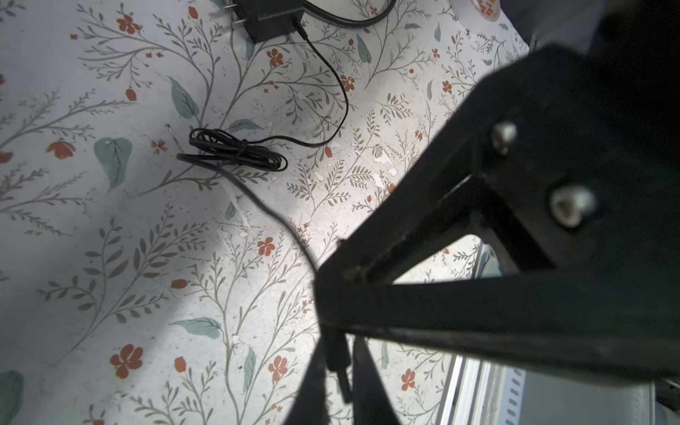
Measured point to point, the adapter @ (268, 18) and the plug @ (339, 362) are 23.7 centimeters apart.
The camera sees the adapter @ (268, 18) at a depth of 19.7 centimeters.
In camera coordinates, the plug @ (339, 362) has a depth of 7.5 centimeters.
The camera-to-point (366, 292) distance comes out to 6.3 centimeters.
